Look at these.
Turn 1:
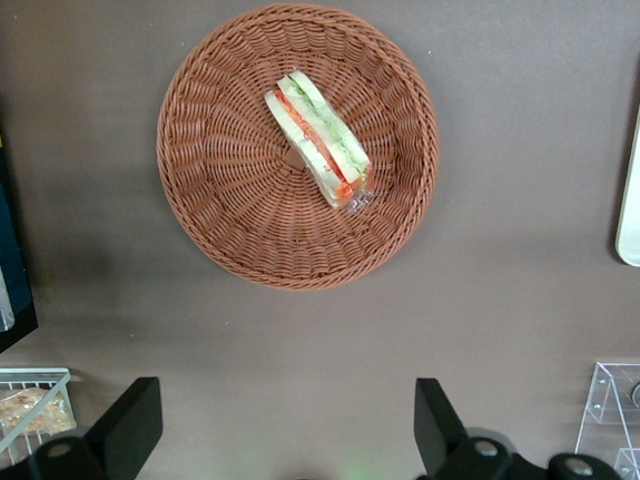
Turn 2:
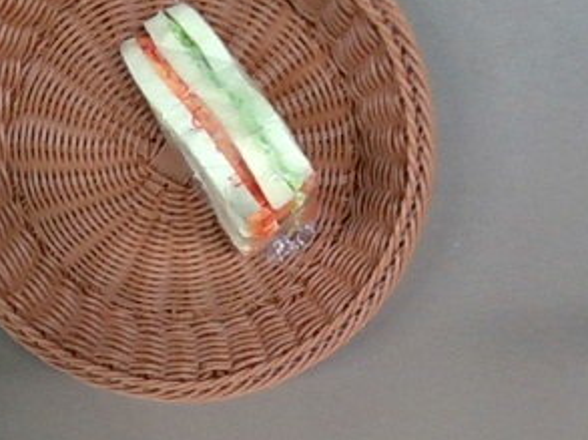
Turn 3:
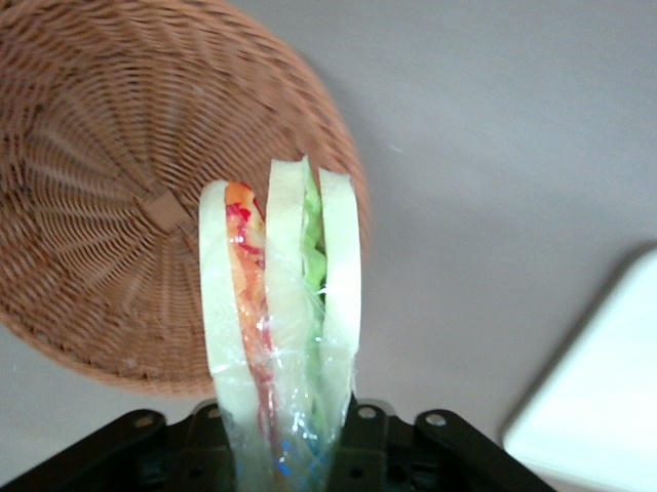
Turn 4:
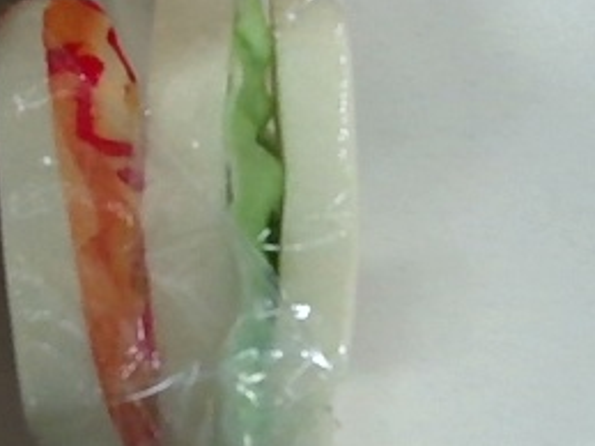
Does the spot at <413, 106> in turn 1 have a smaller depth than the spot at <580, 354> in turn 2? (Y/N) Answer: Y
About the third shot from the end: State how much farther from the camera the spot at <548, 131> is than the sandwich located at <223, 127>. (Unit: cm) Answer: about 11.4 centimeters
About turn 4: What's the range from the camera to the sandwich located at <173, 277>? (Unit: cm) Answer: about 11.1 centimeters
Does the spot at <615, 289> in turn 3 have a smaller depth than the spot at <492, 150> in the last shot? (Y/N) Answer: N
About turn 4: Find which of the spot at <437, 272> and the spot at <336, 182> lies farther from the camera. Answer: the spot at <437, 272>
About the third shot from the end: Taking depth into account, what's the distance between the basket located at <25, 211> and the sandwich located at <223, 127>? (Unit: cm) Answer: about 17.0 centimeters
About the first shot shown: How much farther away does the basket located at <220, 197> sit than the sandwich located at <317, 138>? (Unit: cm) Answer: about 11.3 centimeters
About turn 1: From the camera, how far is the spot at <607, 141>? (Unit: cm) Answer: about 48.3 centimeters
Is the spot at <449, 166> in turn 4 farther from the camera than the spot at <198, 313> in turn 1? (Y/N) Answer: N
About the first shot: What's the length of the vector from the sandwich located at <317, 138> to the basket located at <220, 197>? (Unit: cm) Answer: about 16.7 centimeters
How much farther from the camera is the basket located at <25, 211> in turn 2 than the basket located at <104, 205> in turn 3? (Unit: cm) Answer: 19.3 centimeters
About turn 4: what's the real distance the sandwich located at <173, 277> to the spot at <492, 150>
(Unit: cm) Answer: about 10.6 centimeters
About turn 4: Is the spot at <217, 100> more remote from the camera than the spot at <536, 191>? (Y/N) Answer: N
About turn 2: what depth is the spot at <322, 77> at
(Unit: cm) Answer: about 48.3 centimeters
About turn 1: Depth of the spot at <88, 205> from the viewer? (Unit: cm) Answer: about 53.1 centimeters
